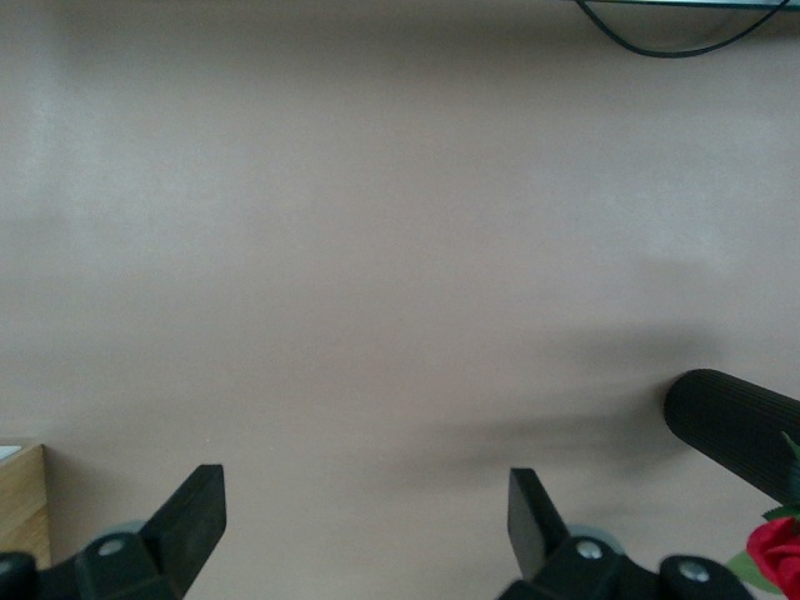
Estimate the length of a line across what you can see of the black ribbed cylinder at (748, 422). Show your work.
Actual size ≈ 8.8 cm
Opposite edges: (722, 464), (769, 390)
Apparent size = sqrt((769 - 722)^2 + (464 - 390)^2) = 88 px
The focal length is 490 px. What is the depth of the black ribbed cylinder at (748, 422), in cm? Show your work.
Depth = focal length * actual size / apparent size = 490 * 8.8 / 88 = 49.0 cm
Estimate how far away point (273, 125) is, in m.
0.54
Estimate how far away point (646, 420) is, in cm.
59.1
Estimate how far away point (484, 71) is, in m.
0.54
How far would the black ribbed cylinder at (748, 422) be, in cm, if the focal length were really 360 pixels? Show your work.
Depth = focal length * actual size / apparent size = 360 * 8.8 / 88 = 36.0 cm
